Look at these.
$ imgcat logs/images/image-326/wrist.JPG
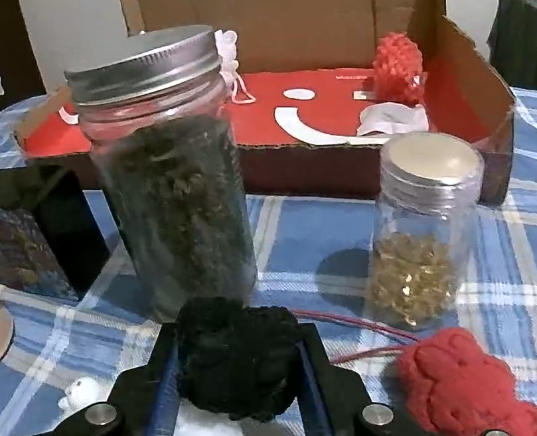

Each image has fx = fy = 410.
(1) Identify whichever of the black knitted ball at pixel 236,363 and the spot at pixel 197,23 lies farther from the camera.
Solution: spot at pixel 197,23
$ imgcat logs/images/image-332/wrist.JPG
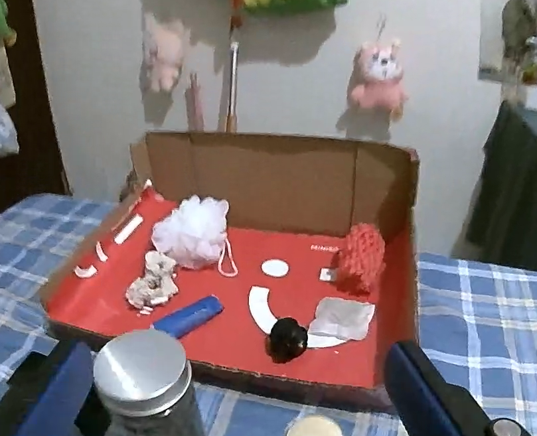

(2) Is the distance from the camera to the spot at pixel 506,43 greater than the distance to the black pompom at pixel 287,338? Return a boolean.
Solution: true
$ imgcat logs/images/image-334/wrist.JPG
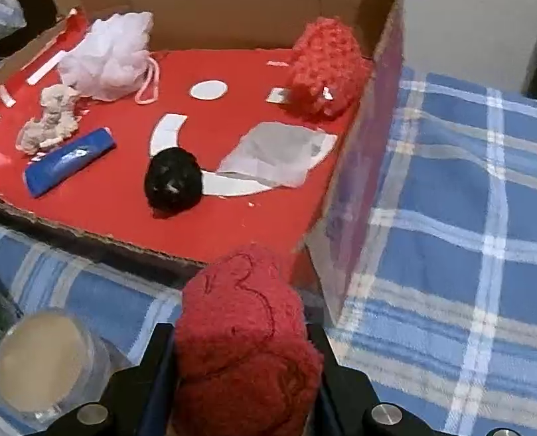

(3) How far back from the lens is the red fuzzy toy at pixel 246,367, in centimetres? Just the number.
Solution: 9
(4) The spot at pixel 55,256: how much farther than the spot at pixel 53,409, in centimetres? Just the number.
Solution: 13
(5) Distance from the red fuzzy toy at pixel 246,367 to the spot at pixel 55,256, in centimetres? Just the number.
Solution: 19
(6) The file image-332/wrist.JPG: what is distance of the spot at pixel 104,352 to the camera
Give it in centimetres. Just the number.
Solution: 22
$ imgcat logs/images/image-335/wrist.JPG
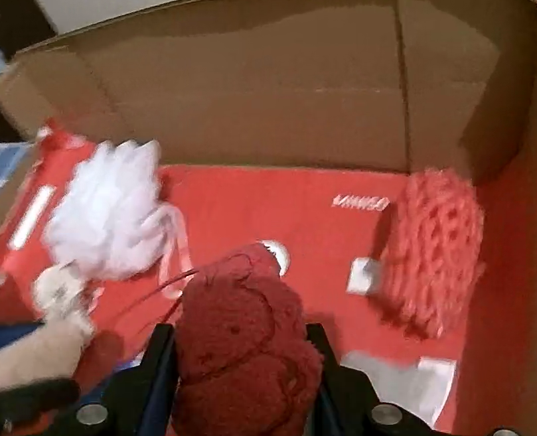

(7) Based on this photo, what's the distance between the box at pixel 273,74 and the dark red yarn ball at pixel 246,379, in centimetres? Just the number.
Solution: 18
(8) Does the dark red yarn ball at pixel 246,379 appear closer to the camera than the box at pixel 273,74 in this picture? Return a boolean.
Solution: true
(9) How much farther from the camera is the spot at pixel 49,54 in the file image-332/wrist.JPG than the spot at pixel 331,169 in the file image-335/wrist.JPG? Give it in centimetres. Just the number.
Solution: 126
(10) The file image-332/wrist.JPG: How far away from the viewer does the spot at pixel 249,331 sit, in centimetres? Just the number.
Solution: 40
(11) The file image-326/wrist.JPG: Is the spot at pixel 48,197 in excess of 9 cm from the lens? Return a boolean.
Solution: true
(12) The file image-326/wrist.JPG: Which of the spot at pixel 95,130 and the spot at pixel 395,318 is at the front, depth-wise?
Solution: spot at pixel 95,130
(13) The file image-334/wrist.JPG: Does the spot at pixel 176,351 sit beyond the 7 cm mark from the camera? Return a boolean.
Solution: true
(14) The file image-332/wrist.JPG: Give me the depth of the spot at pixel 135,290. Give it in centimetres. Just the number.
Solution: 43
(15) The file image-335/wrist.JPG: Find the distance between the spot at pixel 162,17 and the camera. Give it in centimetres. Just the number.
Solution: 21
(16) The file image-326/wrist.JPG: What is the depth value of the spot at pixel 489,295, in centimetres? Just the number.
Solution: 18
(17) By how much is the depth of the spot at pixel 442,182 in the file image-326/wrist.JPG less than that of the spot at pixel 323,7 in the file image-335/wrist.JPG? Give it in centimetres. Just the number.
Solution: 5
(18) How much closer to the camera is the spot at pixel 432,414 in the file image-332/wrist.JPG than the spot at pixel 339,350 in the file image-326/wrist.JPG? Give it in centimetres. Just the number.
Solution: 9
